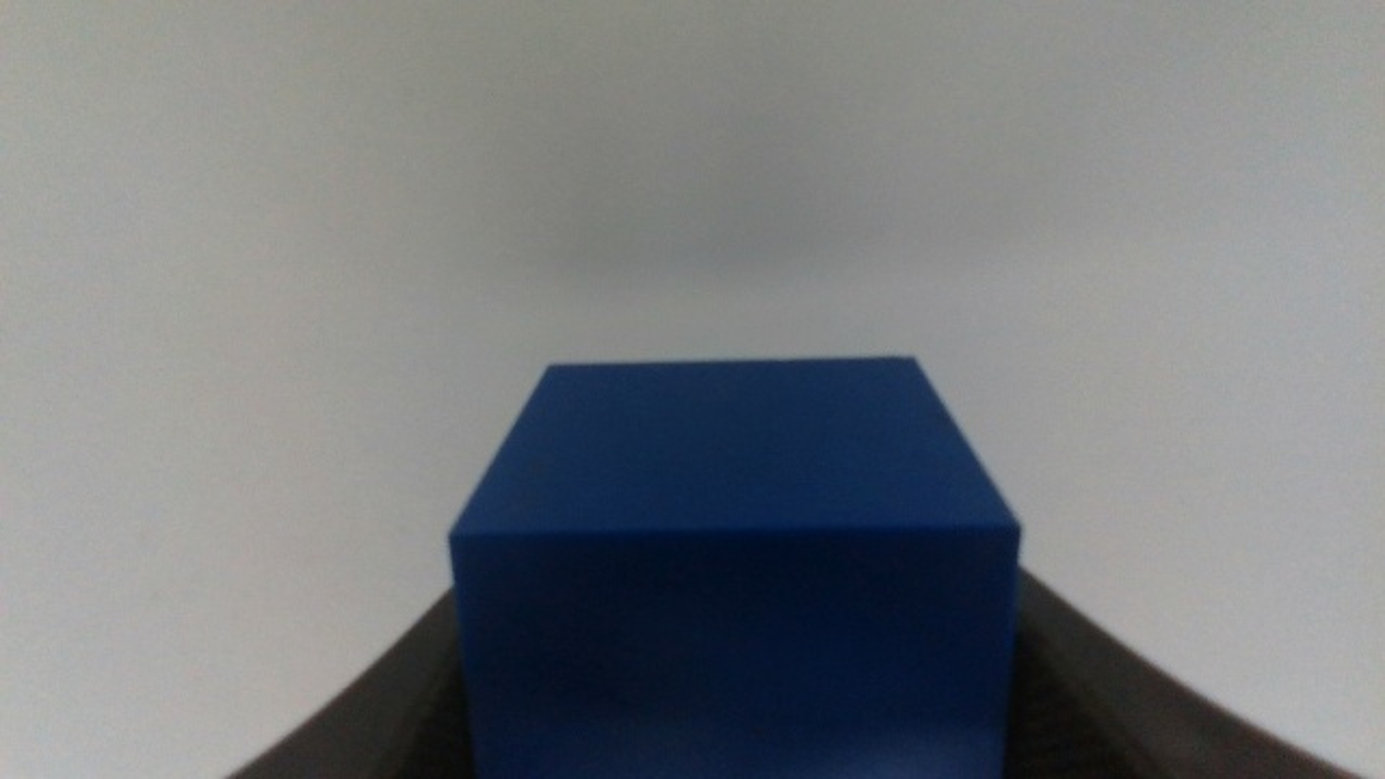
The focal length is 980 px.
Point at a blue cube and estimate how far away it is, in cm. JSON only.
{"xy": [739, 529], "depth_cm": 8.9}
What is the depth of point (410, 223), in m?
0.202
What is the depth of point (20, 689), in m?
0.234
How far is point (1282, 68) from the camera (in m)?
0.184
